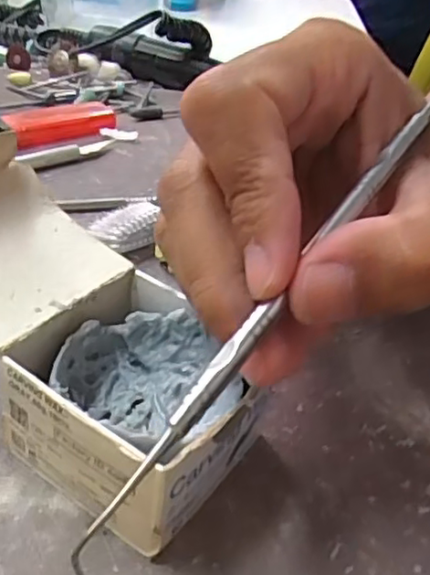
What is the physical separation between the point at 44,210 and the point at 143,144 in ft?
0.53

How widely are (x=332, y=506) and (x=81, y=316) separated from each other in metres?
0.09

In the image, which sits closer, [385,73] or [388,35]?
[385,73]

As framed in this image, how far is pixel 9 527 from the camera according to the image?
6.13 inches

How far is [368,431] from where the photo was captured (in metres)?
0.20

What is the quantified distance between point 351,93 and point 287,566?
117mm

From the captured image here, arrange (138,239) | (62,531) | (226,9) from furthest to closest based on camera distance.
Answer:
(226,9) > (138,239) > (62,531)

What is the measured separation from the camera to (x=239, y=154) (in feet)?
0.43

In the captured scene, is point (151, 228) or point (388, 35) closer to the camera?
point (151, 228)

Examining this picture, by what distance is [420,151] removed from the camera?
16.3cm

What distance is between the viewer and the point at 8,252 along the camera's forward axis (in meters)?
0.18

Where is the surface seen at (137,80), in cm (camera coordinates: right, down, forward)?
(-5.0, -13.3, 40.8)

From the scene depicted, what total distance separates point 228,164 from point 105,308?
0.07m

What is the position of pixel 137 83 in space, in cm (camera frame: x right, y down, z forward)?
(-5.0, -12.9, 40.3)

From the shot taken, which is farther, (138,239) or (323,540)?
(138,239)

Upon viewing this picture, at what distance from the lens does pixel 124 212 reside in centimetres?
25.9

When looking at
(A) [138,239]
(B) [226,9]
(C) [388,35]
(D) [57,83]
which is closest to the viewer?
(A) [138,239]

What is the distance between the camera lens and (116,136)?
0.35 meters

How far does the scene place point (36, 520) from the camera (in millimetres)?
158

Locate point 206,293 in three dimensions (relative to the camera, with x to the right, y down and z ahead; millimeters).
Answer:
(-2, 1, 139)

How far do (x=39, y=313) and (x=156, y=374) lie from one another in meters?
0.04

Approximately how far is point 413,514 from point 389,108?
0.356 feet

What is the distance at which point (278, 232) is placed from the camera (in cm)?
13.2
